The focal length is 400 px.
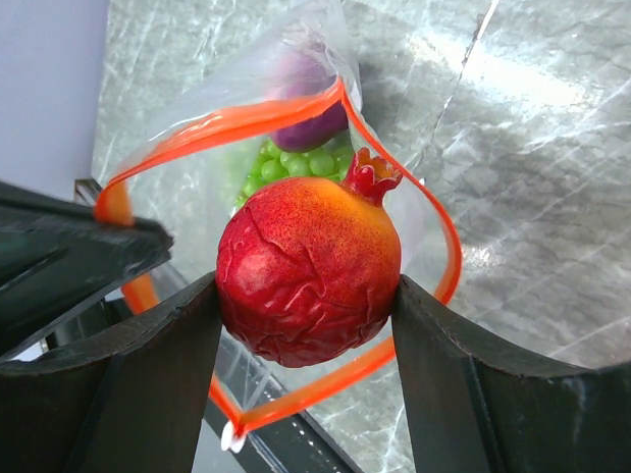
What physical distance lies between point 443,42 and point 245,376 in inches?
15.02

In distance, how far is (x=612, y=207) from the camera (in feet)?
0.71

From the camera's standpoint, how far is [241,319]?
12.4 cm

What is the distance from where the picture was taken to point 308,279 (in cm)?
11.6

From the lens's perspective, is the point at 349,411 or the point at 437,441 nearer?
the point at 437,441

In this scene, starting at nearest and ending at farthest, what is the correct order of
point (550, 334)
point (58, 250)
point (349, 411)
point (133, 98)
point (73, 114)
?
point (58, 250) < point (550, 334) < point (349, 411) < point (133, 98) < point (73, 114)

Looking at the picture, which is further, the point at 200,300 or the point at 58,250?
the point at 58,250

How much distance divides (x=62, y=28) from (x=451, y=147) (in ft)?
1.82

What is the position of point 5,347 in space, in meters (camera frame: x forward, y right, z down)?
(0.150, -0.116, 0.041)

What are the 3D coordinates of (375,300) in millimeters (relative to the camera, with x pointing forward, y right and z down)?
(123, 18, 19)

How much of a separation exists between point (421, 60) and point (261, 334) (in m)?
0.23

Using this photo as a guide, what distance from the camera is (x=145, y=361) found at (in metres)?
0.08

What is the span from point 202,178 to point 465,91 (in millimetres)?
302

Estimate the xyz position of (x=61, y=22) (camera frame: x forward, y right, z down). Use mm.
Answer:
(533, -341, -287)

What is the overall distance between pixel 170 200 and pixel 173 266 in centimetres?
8.6

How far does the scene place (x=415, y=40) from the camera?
0.28 metres

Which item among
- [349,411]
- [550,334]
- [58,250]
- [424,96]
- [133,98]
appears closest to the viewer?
[58,250]

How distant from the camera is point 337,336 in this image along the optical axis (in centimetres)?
12.1

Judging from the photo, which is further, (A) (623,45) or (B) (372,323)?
(A) (623,45)

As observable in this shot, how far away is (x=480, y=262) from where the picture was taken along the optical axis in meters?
0.27

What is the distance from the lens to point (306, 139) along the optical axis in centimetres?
27.5

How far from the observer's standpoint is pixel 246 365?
17.67 inches

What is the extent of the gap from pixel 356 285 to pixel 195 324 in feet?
0.16
